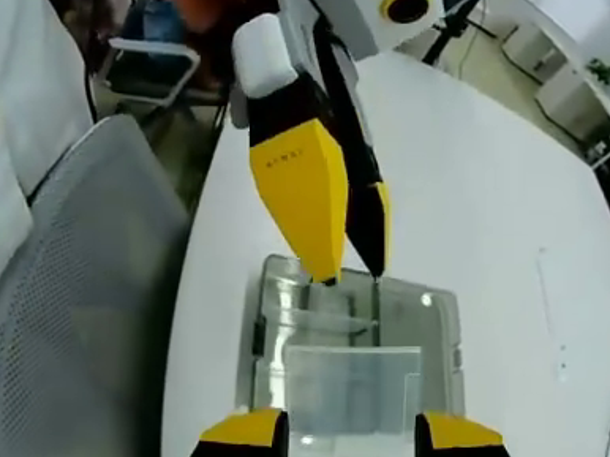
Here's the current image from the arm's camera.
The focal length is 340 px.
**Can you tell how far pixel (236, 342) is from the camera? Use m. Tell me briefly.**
Pixel (236, 342) sits 0.310 m from the camera.

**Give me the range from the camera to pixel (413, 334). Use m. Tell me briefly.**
From the viewpoint of this photo, pixel (413, 334) is 0.339 m away.

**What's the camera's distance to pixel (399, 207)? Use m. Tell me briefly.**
Pixel (399, 207) appears at a camera distance of 0.458 m.

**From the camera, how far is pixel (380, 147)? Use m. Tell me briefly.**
From the viewpoint of this photo, pixel (380, 147) is 0.509 m away.

